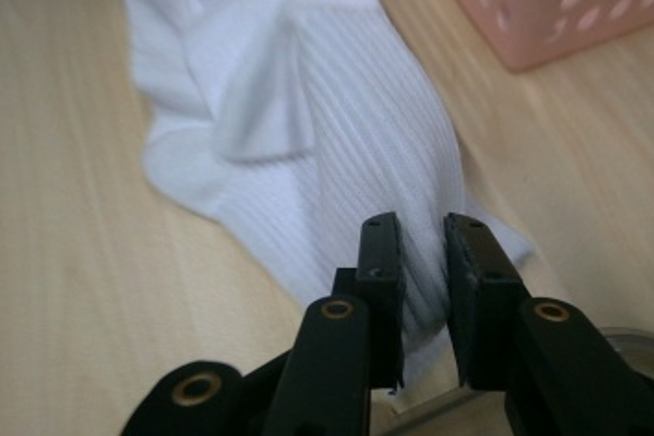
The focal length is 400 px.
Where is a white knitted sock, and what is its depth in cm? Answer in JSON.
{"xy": [302, 139], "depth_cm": 15.7}
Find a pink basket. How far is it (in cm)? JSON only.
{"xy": [536, 26], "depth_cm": 15.0}
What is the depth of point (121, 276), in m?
0.148
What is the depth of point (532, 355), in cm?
6.1
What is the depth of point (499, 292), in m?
0.072
